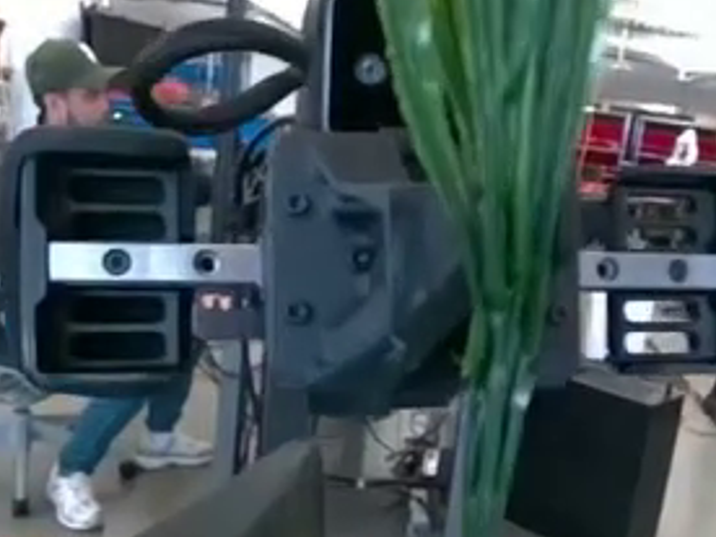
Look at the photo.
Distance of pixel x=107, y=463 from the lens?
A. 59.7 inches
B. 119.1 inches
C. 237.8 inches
B
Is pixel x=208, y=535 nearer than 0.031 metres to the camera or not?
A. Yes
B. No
B
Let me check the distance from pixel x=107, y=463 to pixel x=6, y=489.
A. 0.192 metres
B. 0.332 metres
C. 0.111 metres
B
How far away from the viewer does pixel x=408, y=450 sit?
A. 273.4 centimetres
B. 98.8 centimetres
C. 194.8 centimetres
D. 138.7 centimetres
A
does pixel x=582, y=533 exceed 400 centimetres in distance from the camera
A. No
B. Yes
A
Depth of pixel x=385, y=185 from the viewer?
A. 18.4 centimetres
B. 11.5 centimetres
A
